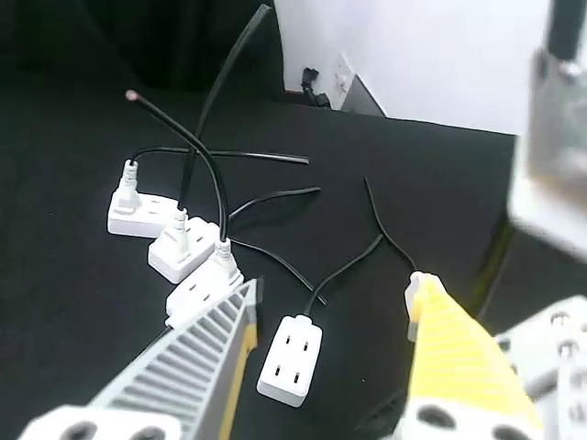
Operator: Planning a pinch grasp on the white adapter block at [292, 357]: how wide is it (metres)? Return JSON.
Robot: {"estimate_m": 0.03}
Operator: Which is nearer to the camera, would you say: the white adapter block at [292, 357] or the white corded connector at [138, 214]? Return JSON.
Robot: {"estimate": "white adapter block"}
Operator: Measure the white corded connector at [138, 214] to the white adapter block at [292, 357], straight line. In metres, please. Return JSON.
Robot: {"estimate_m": 0.15}
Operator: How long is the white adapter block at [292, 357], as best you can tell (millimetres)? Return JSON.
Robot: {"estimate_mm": 54}
